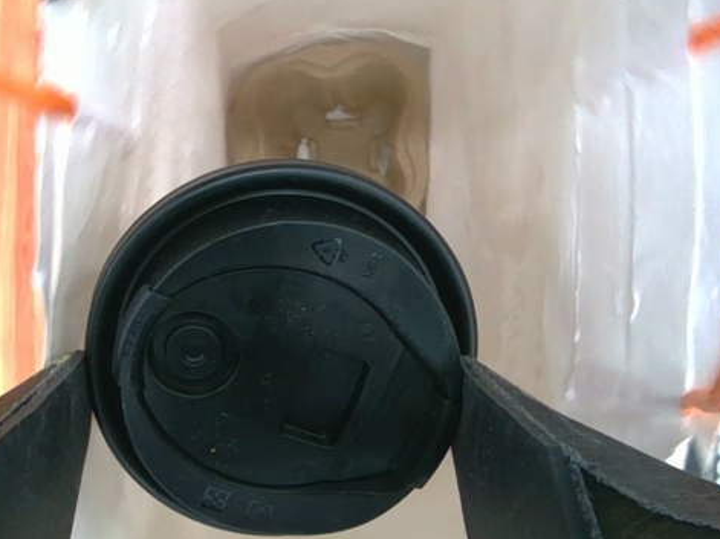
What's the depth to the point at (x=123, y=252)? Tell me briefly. Around 0.131m.
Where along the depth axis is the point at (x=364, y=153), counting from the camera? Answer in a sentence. I'd estimate 0.319m.
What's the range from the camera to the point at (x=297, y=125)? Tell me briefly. Close to 0.314m.
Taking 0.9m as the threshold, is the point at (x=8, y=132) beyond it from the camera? no
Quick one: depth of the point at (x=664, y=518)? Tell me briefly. Maybe 0.071m.
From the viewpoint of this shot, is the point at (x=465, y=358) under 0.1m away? no
